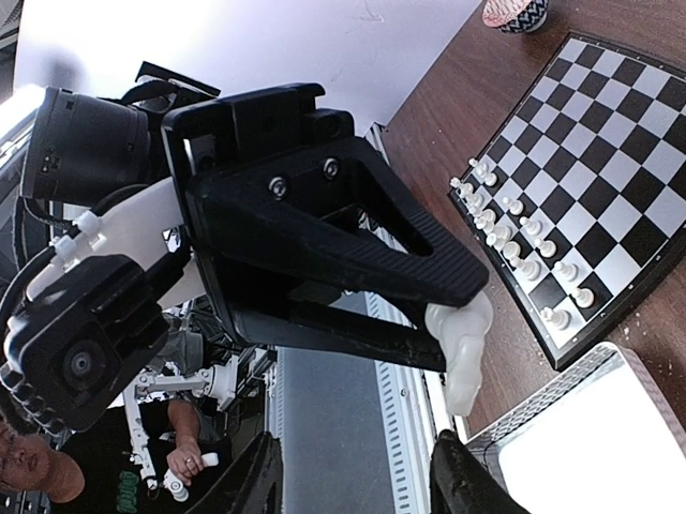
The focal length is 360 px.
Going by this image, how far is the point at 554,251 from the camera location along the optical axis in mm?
296

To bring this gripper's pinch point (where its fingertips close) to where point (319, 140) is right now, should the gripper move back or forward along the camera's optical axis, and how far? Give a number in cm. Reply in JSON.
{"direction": "forward", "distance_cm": 3.4}

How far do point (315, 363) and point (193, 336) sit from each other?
259.7cm

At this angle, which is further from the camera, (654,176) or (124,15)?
(124,15)

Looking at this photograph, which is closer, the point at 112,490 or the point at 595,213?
the point at 595,213

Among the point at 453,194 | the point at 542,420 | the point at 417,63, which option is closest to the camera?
the point at 542,420

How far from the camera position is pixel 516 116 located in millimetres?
391

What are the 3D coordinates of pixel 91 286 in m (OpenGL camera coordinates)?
(-0.070, -0.009, -0.082)

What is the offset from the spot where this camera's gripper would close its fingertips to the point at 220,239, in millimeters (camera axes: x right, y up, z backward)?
(-39, 59, -11)

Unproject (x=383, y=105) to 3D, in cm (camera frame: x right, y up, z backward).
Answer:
(7.8, 33.5, -77.1)

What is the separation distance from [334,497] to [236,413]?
674 mm

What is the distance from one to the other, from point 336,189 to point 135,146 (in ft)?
0.352

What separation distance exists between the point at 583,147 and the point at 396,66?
523 millimetres

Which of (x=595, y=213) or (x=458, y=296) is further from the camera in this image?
(x=595, y=213)

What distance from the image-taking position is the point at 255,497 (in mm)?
70

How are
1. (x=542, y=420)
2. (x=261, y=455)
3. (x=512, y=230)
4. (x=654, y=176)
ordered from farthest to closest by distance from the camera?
(x=512, y=230) > (x=542, y=420) > (x=654, y=176) > (x=261, y=455)

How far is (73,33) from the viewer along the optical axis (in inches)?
22.19

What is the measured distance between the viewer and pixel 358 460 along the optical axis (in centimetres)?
45.3

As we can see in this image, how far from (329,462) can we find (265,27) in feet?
2.669

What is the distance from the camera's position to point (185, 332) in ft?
9.427

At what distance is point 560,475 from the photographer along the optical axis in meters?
0.223

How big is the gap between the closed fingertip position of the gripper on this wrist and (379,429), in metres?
0.393

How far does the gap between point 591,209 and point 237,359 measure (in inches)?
41.81

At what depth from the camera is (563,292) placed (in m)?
0.276

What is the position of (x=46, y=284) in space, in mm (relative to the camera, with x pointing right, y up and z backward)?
(-90, -9, -83)

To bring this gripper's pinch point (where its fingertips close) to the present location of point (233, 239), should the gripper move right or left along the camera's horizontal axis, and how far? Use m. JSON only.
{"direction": "left", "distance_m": 0.034}

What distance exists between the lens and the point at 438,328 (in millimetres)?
88
